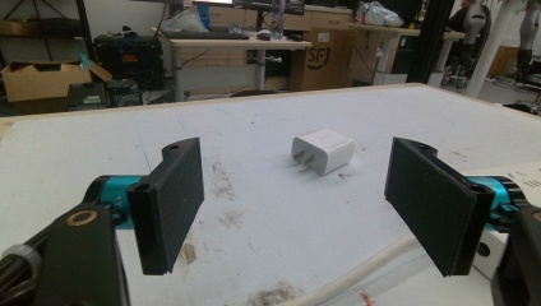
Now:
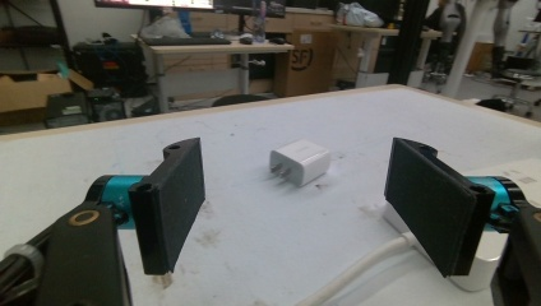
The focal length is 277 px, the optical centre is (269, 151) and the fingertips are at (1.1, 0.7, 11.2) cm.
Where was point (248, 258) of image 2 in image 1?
[271, 240]
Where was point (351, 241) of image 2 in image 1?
[376, 230]
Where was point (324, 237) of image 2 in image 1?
[348, 225]
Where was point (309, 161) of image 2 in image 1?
[333, 149]
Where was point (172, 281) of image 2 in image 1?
[196, 257]
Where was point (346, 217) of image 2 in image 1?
[370, 206]
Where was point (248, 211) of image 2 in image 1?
[270, 195]
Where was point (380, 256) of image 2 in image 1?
[407, 246]
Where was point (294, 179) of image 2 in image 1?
[317, 167]
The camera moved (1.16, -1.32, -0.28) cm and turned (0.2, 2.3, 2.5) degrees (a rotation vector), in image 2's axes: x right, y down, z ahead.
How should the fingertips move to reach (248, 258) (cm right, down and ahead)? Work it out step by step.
Same point in image 1: (271, 240)
Lens distortion: small
Corrected for the turn = (271, 240) rotated by (-0.2, -2.3, -2.5) degrees = (264, 241)
Disparity in y = 241 - 258 = -17 px
Pixels from centre = 241 - 151 = 90 px
Depth = (focal length * move down - pixels from centre * move ahead) / disparity = (277 * (-1.32) - 90 * (-0.28)) / (-17) = (-365.64 - (-25.2)) / (-17) = -340.44 / (-17) = 20.0 cm
Right of the camera = (x - centre x) * depth / focal length = (248 - 269) * 20.0 / 277 = -1.5 cm
Down from the camera = (y - centre y) * depth / focal length = (258 - 151) * 20.0 / 277 = 7.7 cm
From the fingertips = (right, down, depth) - fingertips = (-1.5, 7.7, 20.0) - (1.1, 0.7, 11.2) = (-2.6, 7.0, 8.8) cm
Between the fingers? no
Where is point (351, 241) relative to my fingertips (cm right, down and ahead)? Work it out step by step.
Same point in image 1: (376, 230)
Lens distortion: small
Corrected for the turn = (376, 230) rotated by (-0.2, -2.3, -2.5) degrees = (367, 225)
Disparity in x = 367 - 351 = 16 px
Pixels from centre = 367 - 269 = 98 px
Depth = (focal length * move right - pixels from centre * move ahead) / disparity = (277 * 1.16 - 98 * (-0.28)) / 16 = (321.32 - (-27.44)) / 16 = 348.76 / 16 = 21.8 cm
Right of the camera = (x - centre x) * depth / focal length = (351 - 269) * 21.8 / 277 = 6.5 cm
Down from the camera = (y - centre y) * depth / focal length = (241 - 151) * 21.8 / 277 = 7.1 cm
From the fingertips = (right, down, depth) - fingertips = (6.5, 7.1, 21.8) - (1.1, 0.7, 11.2) = (5.4, 6.4, 10.6) cm
Between the fingers? no
